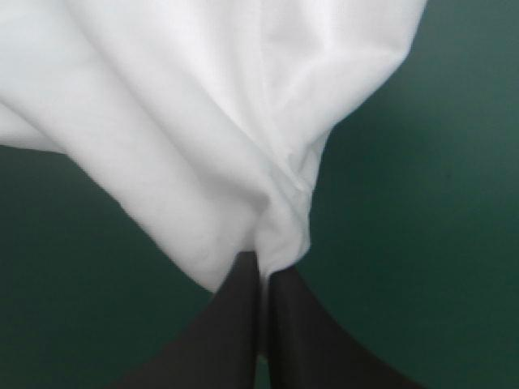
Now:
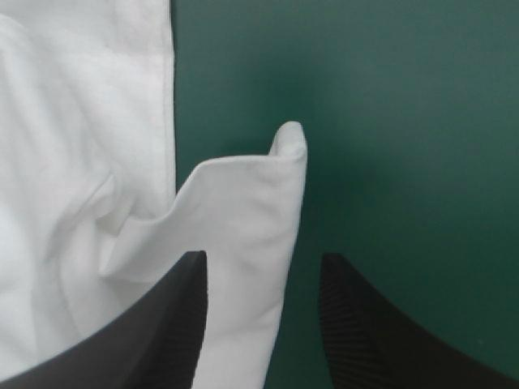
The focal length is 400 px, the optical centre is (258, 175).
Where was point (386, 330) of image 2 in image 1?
on the gripper
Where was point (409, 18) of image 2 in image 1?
out of view
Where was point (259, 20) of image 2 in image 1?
out of view
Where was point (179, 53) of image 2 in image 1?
out of view
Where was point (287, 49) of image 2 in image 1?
out of view
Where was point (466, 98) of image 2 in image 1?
out of view
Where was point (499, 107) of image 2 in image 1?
out of view
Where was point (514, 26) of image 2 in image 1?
out of view
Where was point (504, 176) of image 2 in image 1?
out of view
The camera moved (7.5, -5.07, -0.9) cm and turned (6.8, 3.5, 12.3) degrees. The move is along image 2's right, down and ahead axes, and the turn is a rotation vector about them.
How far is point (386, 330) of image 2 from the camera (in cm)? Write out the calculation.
In image 1: it moves with the camera, so can't triangulate
Depth: about 7.8 cm
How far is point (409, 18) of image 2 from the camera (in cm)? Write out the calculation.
In image 1: out of view, so can't triangulate
Depth: about 15.2 cm
